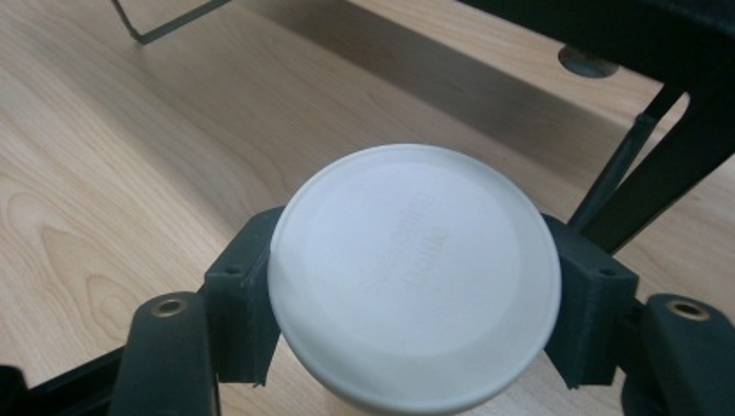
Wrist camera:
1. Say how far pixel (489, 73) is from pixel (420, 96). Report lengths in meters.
Just about 0.083 meters.
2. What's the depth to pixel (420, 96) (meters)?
Roughly 0.379 meters.
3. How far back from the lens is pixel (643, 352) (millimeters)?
Looks like 69 millimeters.
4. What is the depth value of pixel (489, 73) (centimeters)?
39.5 centimeters, roughly.
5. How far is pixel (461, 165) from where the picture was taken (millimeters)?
It's about 112 millimeters away.
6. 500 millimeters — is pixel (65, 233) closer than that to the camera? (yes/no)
yes
